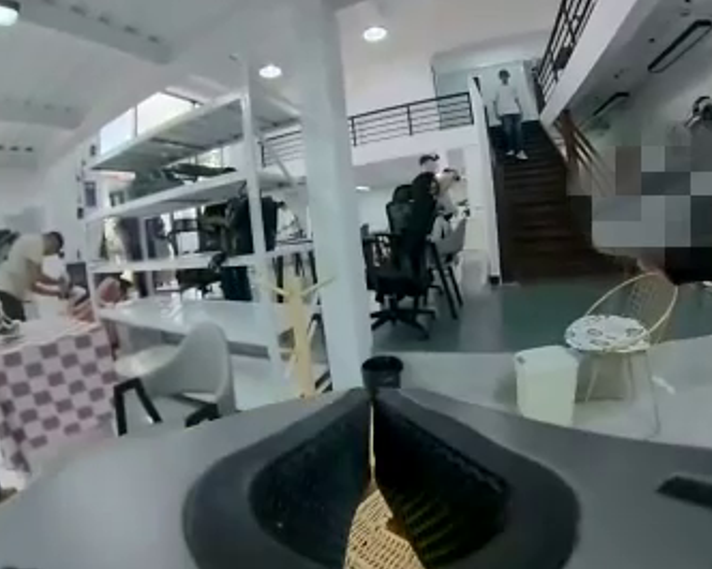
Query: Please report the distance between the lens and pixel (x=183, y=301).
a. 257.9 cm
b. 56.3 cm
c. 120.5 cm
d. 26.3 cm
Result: a
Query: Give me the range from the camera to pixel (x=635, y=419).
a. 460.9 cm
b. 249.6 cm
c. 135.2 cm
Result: c
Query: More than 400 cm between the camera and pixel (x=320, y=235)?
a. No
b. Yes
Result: a
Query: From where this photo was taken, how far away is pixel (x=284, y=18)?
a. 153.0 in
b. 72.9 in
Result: b
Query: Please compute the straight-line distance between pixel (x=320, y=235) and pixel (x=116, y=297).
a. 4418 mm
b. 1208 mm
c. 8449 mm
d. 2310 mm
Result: d
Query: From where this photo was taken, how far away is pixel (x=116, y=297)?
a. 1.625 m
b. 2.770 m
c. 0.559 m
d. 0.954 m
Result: b
